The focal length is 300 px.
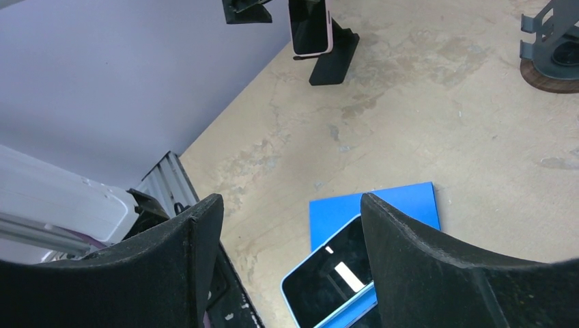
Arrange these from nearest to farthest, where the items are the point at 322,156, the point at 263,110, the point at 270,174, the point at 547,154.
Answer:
the point at 547,154 → the point at 322,156 → the point at 270,174 → the point at 263,110

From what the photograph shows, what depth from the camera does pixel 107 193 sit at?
0.371 m

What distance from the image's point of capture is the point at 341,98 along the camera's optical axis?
50.3cm

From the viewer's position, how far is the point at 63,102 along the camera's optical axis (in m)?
0.535

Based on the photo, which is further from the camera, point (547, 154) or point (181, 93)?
point (181, 93)

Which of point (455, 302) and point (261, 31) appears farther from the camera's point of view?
point (261, 31)

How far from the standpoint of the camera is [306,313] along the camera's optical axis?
1.154 ft

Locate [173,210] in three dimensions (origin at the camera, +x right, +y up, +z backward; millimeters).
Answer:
(-244, -82, -591)

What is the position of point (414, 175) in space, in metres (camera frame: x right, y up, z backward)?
(0.151, -0.009, -0.376)

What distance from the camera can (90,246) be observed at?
0.681 m

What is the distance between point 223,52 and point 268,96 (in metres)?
0.143

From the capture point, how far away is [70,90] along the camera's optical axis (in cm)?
53.0

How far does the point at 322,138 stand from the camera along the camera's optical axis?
484 mm

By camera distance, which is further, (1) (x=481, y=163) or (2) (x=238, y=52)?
(2) (x=238, y=52)

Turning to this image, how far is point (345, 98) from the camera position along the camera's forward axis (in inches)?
19.58

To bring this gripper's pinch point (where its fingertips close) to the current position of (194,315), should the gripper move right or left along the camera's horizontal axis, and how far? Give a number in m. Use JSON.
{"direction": "left", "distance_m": 0.035}

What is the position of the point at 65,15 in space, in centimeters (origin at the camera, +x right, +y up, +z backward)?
(-37.1, 24.8, -47.3)

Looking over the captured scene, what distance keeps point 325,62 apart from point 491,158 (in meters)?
0.334

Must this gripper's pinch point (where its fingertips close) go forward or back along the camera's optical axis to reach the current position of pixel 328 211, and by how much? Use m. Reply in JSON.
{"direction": "forward", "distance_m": 0.246}

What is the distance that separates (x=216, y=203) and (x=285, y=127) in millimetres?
415

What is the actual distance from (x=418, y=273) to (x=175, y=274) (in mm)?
71

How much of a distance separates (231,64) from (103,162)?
0.346m

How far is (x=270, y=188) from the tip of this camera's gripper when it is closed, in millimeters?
343

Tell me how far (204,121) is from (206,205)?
2.014 ft

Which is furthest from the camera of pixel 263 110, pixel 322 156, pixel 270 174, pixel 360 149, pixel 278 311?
pixel 263 110

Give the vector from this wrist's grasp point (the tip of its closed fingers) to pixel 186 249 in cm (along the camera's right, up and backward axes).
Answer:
(-3.5, -1.2, 5.2)

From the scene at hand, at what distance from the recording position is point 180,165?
0.658 m
